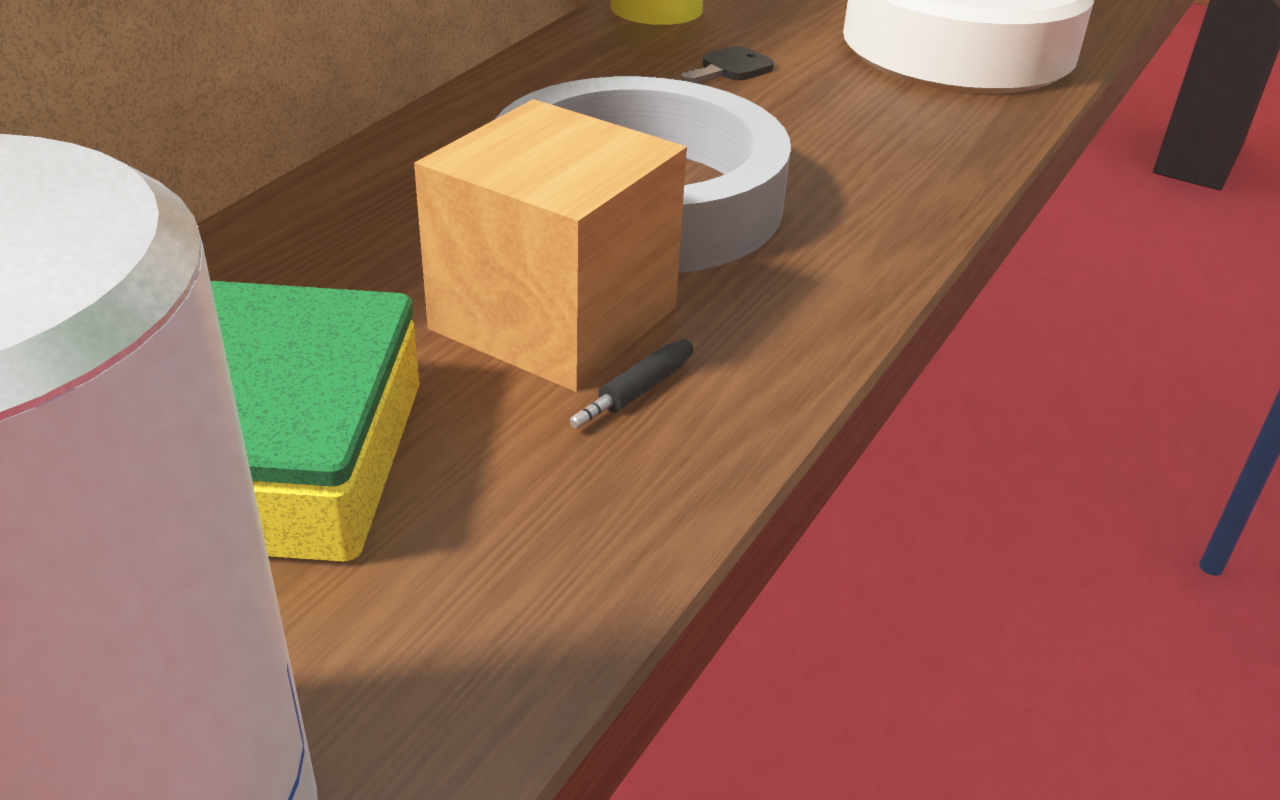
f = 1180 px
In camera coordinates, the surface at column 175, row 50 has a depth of 35.2 cm.
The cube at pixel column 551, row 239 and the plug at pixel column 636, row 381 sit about 4.5 cm from each other.
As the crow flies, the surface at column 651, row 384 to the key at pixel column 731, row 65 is 23.3 cm.
